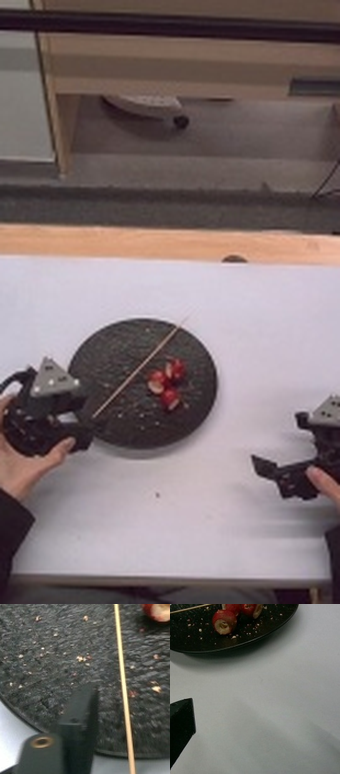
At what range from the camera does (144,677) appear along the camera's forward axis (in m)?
0.15

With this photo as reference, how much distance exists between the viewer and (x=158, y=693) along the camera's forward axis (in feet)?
0.47

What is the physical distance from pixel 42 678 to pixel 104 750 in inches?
2.36

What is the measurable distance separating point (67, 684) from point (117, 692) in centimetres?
3.1

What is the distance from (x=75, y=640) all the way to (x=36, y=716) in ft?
0.21

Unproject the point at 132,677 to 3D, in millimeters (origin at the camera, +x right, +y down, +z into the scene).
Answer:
(31, -8, 152)

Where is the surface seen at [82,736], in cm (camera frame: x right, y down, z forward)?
(0.0, 1.4, 7.3)

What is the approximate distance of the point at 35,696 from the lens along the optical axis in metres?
0.14

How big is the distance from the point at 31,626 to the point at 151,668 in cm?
8.8

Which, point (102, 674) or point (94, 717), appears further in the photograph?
point (102, 674)

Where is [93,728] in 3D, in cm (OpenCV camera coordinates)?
(0.4, 1.5, 8.9)

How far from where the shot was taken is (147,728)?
126 mm

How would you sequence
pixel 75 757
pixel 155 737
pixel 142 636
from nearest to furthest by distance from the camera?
1. pixel 75 757
2. pixel 155 737
3. pixel 142 636

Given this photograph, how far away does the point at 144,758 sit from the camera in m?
0.11

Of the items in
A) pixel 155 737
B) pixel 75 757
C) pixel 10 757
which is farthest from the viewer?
pixel 10 757

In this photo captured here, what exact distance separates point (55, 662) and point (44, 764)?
103mm

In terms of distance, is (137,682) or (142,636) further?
(142,636)

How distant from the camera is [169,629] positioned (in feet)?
0.56

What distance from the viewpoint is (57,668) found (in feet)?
0.51

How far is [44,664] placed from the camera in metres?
0.15

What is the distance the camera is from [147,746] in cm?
11.8

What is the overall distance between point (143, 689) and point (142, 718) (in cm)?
2.2
